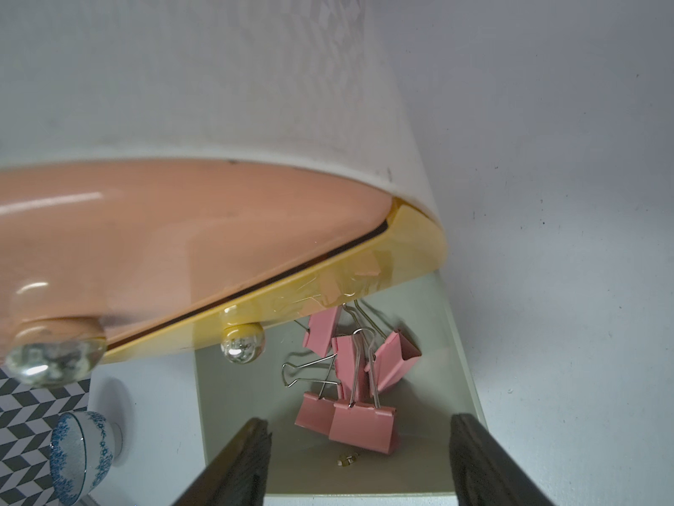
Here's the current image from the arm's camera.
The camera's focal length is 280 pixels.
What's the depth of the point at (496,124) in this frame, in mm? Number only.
236

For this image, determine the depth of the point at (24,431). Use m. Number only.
0.470

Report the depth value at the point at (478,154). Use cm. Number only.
23.9

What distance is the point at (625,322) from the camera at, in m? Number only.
0.187

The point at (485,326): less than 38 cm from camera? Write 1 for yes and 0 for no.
1

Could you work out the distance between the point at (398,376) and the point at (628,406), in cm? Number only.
14.5

